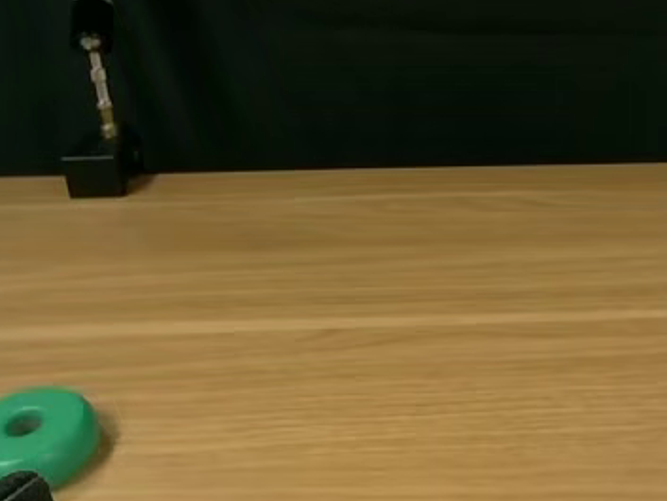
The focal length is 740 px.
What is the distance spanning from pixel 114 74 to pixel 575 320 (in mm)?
524

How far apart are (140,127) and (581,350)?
0.528m

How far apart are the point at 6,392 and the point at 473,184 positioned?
366 mm

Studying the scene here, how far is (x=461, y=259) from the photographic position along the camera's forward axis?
1.585ft

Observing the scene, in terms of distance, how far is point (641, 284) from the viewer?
17.44 inches

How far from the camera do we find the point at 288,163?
0.764m

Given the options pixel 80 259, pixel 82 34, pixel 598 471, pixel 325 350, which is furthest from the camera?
pixel 82 34

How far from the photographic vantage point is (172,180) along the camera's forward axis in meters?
0.629

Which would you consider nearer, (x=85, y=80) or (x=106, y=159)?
(x=106, y=159)

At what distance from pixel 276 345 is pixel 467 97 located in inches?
15.56

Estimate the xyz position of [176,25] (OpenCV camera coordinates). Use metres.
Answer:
(-0.148, -0.214, 0.712)

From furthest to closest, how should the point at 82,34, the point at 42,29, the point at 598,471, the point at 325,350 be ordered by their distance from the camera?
the point at 42,29
the point at 82,34
the point at 325,350
the point at 598,471

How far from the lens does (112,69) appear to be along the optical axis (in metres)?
0.736

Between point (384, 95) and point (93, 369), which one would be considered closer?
point (93, 369)

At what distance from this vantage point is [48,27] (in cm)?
69.1

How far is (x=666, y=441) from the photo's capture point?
325 millimetres

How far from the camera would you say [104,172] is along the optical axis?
1.963 feet

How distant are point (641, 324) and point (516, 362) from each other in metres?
0.084

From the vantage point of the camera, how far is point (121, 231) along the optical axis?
1.802 feet

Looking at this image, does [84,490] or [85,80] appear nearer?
[84,490]

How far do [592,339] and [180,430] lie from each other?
22.2 centimetres

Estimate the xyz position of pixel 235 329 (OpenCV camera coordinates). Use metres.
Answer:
(-0.055, 0.046, 0.429)

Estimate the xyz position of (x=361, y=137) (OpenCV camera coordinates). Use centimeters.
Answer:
(3.0, -11.4, 74.1)
